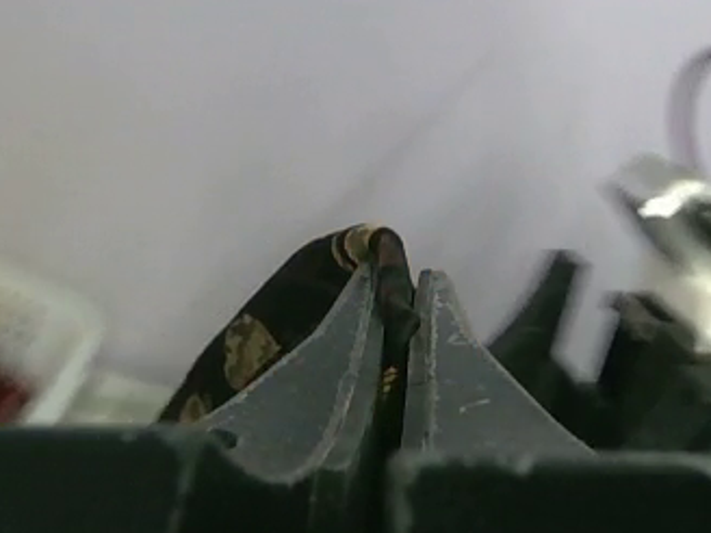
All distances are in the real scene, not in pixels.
Between point (341,198) and point (670,76), what's the distance?

27.7 cm or so.

Please tell me the depth of point (642,1) as seen from the camera.

The depth is 58.4 cm.

Judge whether point (670,76) lies more than 30 cm away from the camera. Write 1 for yes and 0 for no.

1

Tell me the distance between the camera and point (150,521).

3.5 cm, roughly.

Depth reading at point (668,256)?

About 33.6 cm from the camera.

